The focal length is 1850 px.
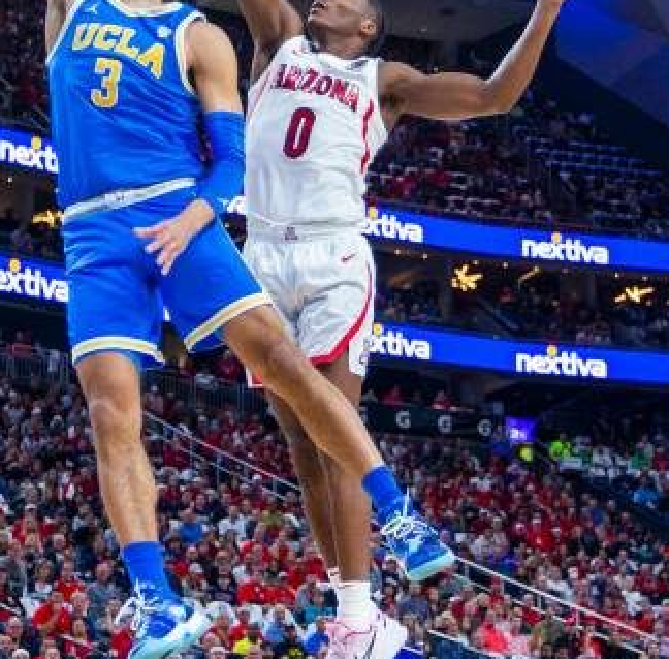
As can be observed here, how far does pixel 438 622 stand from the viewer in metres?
22.1

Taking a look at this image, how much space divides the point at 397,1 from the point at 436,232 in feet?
24.3

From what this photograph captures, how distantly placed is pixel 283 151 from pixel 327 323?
2.23 ft

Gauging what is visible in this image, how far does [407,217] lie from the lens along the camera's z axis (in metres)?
38.7

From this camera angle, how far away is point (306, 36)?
725cm

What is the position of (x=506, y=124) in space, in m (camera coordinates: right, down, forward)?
(4.11, -4.88, 43.95)

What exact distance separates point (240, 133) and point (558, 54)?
39.3 metres

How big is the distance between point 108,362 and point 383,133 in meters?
1.57

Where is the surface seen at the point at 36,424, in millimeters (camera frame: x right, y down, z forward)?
(-4198, 1332, 26412)

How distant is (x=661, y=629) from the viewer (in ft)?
88.5

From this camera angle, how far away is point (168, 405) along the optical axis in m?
31.0

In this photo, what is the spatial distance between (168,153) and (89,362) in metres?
0.76

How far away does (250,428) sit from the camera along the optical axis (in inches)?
1247

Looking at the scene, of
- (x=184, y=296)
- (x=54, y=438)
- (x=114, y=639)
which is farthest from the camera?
(x=54, y=438)

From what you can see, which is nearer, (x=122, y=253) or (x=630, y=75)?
(x=122, y=253)

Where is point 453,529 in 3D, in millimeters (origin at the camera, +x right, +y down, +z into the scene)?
(1929, 3246, 30158)

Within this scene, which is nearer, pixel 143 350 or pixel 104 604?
pixel 143 350

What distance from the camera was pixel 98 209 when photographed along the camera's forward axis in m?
6.31

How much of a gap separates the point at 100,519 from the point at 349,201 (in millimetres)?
16307

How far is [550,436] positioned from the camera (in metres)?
41.3

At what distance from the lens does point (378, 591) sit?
2050 cm

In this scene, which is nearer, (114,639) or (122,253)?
(122,253)

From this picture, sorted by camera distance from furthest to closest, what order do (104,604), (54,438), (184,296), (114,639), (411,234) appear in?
(411,234), (54,438), (104,604), (114,639), (184,296)
